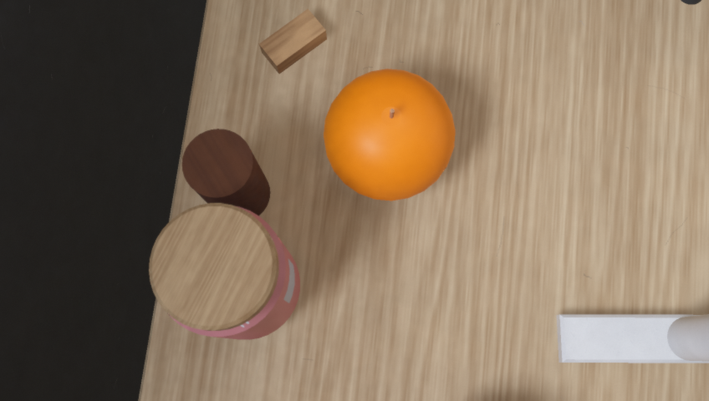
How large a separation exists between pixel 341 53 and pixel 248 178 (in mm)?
146

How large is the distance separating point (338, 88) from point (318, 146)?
4.4 cm

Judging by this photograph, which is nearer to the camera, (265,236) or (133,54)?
(265,236)

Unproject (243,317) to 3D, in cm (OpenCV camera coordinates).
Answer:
(-5.4, 5.7, 36.1)

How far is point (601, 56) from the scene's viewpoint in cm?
51.4

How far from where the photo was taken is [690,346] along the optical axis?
432 millimetres

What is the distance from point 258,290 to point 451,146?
15.7 cm

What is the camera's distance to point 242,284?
1.192 feet

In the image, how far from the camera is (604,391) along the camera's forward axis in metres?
0.468

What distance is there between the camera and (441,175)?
0.497 meters

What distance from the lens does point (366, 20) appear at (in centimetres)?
52.1

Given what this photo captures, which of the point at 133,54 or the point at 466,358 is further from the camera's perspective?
the point at 133,54

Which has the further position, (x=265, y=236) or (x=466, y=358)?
(x=466, y=358)

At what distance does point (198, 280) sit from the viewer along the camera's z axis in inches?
14.33

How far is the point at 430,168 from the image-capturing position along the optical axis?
43.8cm

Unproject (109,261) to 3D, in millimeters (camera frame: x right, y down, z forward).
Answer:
(-292, 73, 874)

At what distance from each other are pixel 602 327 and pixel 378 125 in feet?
0.633
